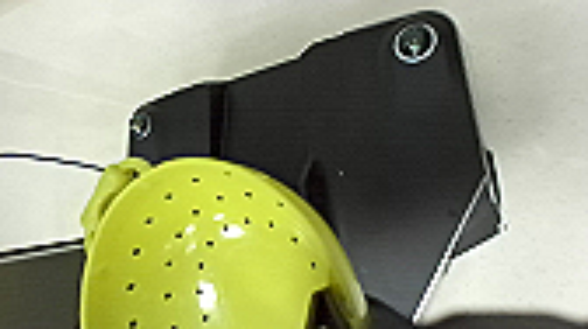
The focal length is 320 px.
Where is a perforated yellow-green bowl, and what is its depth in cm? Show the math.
Position in the image: (215, 250)
Edges: (89, 243), (337, 243)
Size in the image = 337 - 89 = 248 px
Real size ≈ 11.2 cm
Distance from the camera = focal length * real size / size in the image = 320 * 11.2 / 248 = 14.5 cm
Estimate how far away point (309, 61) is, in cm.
49.5
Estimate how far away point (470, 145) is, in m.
0.382
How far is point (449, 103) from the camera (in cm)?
40.0
